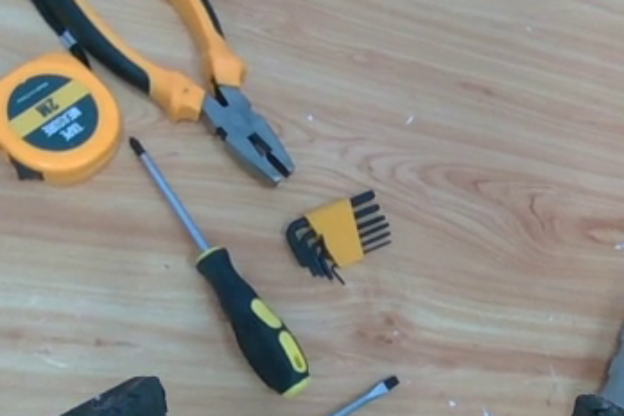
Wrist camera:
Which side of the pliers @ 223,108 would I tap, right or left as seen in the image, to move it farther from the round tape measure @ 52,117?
left
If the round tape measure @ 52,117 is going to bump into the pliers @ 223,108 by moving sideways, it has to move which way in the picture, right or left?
right
